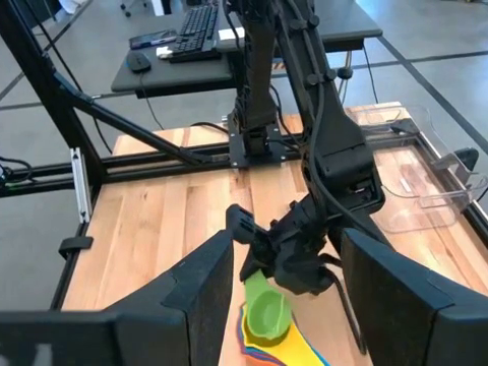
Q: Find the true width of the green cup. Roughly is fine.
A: 6 centimeters
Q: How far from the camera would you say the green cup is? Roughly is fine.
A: 45 centimeters
